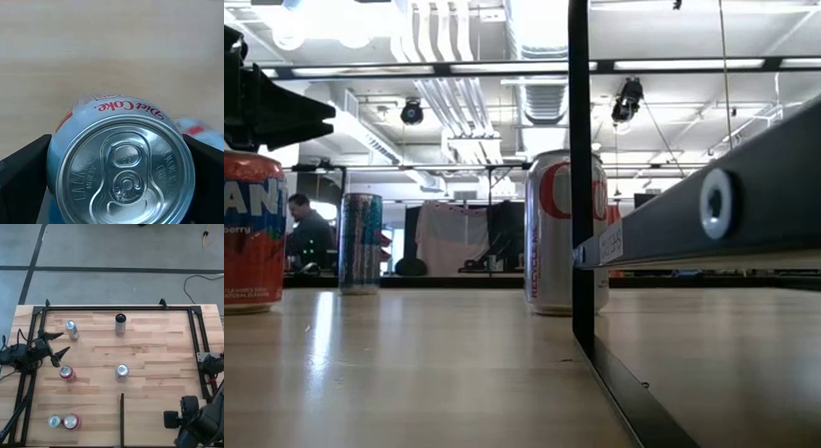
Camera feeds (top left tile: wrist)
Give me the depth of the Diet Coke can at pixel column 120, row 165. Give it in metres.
0.080 m.

